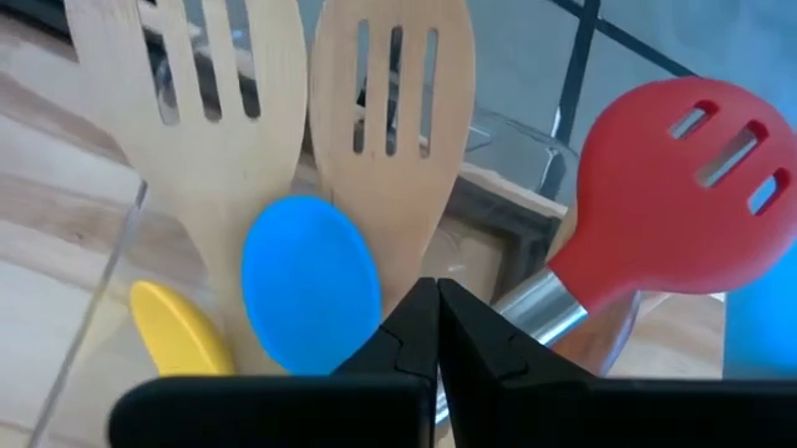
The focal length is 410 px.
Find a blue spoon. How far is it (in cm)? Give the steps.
Position in the image: (309, 280)
Opposite edges: (246, 311), (371, 257)
Apparent span = sqrt((371 - 246)^2 + (311 - 257)^2) = 136 px
True span: about 4.4 cm
Depth = focal length * true span / apparent span = 410 * 4.4 / 136 = 13.3 cm
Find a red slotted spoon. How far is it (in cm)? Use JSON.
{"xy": [679, 187], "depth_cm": 12.3}
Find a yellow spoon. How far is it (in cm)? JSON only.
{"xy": [174, 326], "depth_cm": 12.5}
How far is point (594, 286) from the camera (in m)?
0.121
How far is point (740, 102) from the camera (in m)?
0.130
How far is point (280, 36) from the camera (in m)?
0.133
